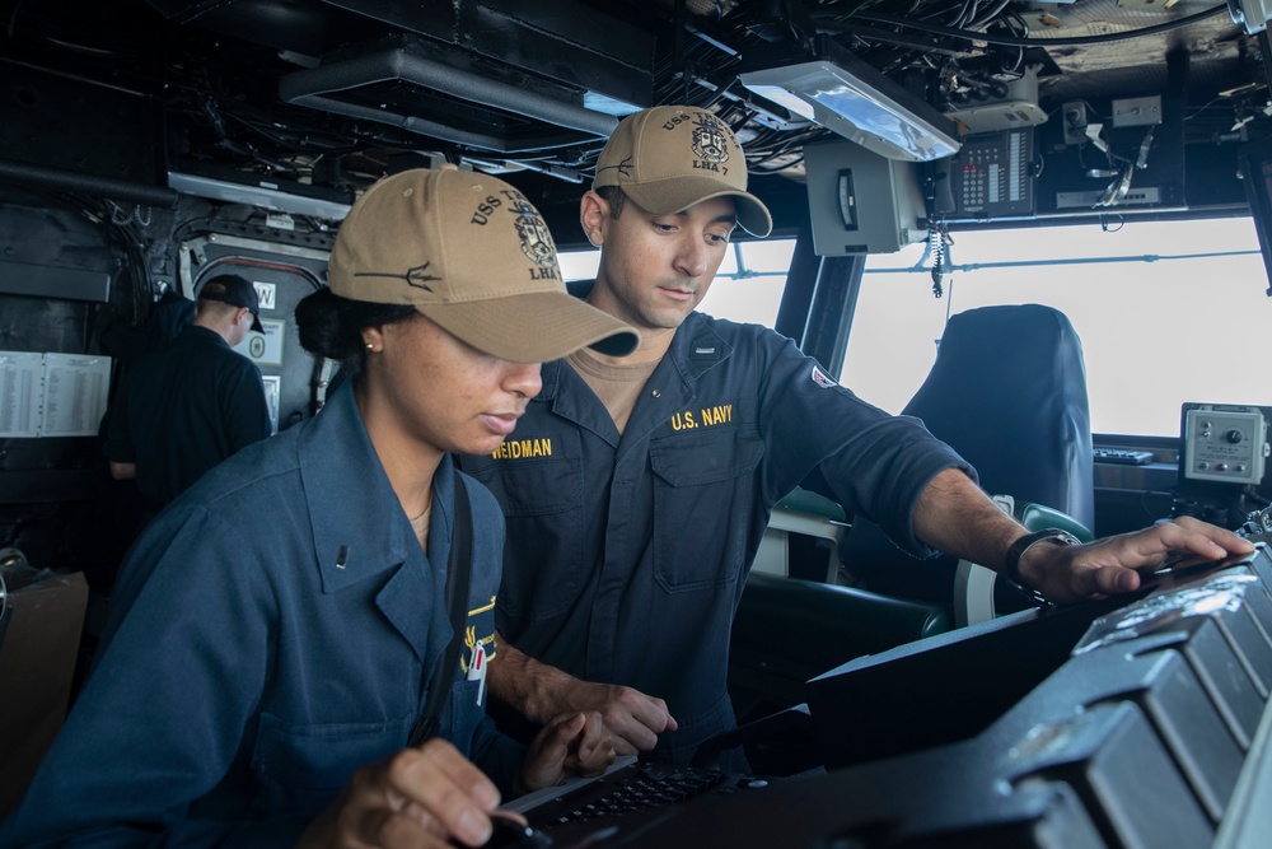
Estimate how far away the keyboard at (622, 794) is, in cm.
97.0
